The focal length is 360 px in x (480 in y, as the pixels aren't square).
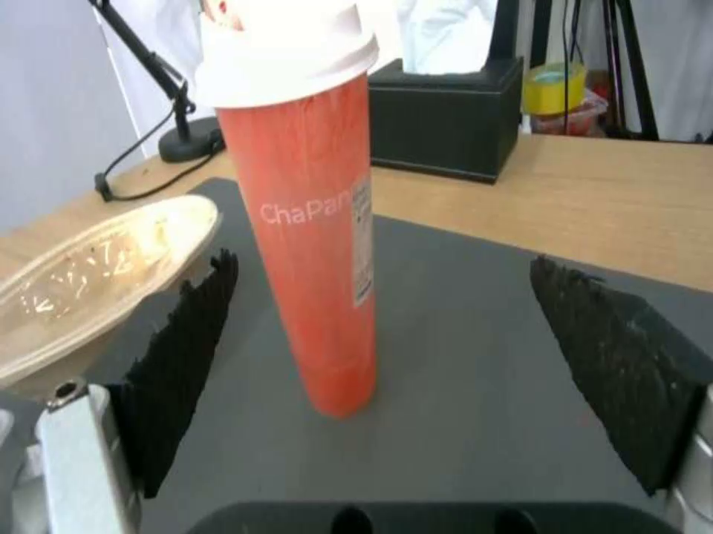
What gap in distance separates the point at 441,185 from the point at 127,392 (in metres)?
0.444

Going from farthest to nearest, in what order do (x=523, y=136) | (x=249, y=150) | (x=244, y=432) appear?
(x=523, y=136) → (x=244, y=432) → (x=249, y=150)

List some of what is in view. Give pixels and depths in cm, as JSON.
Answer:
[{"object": "cup", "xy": [311, 223], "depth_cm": 18.0}]

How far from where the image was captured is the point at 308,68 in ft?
0.466

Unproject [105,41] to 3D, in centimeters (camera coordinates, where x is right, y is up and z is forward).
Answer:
(-69.5, 47.2, 99.6)

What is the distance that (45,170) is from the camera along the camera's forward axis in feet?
2.968

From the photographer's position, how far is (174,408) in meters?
0.085

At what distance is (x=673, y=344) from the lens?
0.078 metres

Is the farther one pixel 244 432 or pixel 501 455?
pixel 244 432

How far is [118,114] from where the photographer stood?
104.5cm

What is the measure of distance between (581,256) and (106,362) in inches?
14.71

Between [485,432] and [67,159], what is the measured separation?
44.92 inches

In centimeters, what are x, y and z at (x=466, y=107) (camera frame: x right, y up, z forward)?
(13.5, 14.7, 43.9)

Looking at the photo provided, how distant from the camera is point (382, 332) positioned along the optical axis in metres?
0.306

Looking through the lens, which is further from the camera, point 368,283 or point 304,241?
point 368,283

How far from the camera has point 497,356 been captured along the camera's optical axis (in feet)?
0.889

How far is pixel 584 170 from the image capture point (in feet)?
1.481

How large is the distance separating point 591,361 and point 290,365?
0.236 metres
